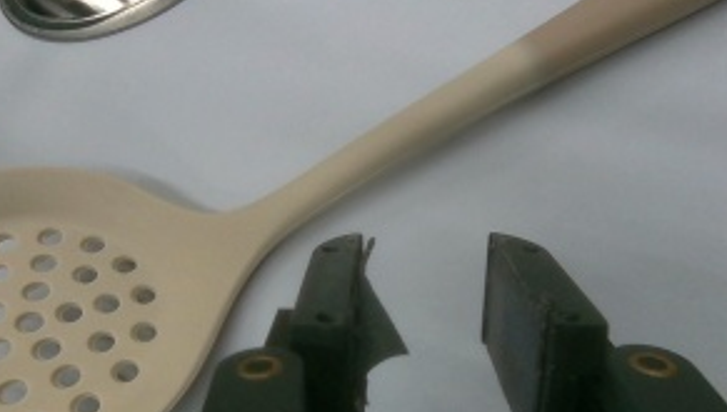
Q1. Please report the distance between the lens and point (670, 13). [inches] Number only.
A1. 7

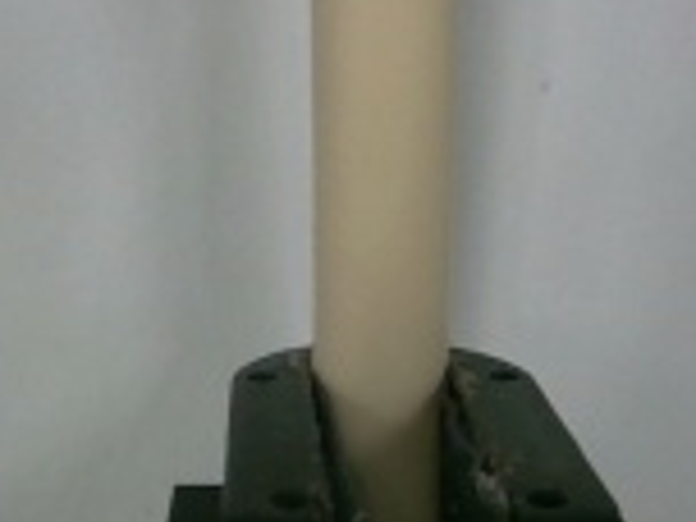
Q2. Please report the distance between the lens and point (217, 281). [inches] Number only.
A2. 5

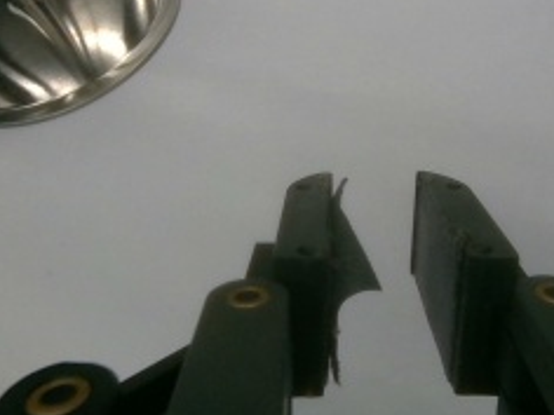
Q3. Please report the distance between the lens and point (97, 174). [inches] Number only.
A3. 9

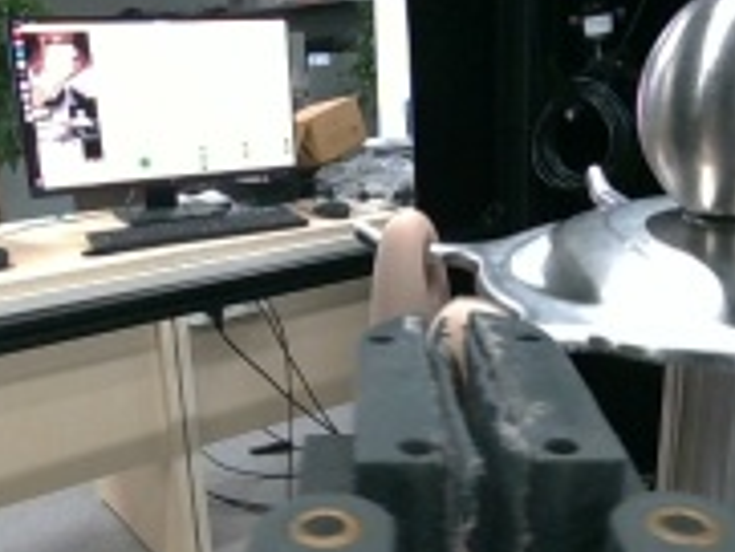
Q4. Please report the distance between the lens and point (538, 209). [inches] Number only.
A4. 56

